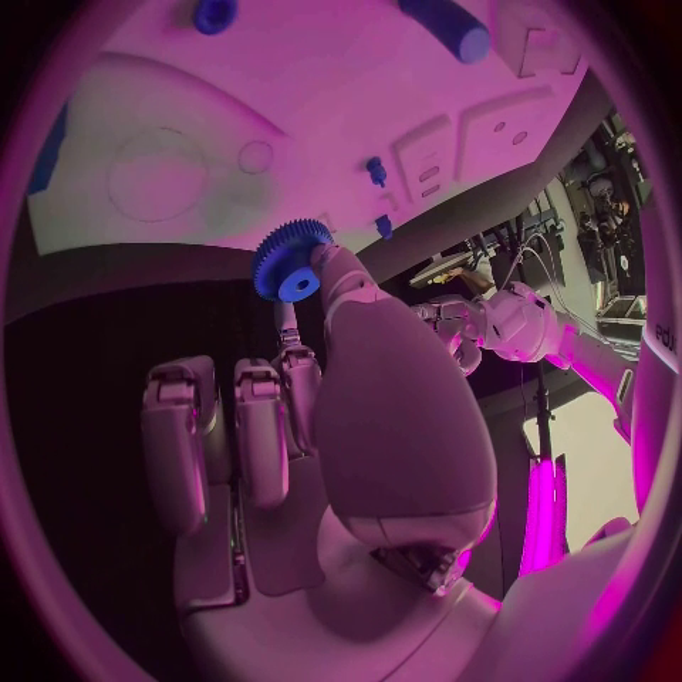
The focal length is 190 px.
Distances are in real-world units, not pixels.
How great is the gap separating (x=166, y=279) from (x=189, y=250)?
4.9 centimetres

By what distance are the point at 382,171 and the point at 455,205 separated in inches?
8.88

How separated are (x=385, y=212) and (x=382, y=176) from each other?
100mm

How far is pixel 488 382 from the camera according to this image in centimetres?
227.3

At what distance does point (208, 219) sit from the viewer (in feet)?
0.397

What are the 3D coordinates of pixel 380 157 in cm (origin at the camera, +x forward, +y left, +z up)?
(13.3, -3.8, 12.6)

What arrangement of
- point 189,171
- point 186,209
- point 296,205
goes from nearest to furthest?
point 189,171 < point 186,209 < point 296,205

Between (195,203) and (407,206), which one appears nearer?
(195,203)

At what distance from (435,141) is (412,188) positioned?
2.47 inches

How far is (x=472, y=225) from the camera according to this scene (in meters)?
0.393

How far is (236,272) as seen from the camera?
23.3 cm

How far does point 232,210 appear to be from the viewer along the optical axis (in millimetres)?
128

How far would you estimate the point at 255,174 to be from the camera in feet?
0.350

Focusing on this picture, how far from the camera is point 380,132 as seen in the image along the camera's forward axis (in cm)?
10.8

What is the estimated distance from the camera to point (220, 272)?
21.5 centimetres

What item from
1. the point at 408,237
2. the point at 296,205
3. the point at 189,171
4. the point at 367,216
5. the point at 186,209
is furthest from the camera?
the point at 408,237

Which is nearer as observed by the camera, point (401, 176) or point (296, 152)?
point (296, 152)

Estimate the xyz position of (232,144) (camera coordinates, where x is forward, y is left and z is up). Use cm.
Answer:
(7.8, 6.0, 9.0)

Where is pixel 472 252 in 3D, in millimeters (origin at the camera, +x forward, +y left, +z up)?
(1178, -1031, 537)

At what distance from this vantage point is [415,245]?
0.420 m

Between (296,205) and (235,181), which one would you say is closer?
(235,181)

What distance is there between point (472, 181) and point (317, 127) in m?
0.232

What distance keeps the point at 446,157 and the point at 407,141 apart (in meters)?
0.058
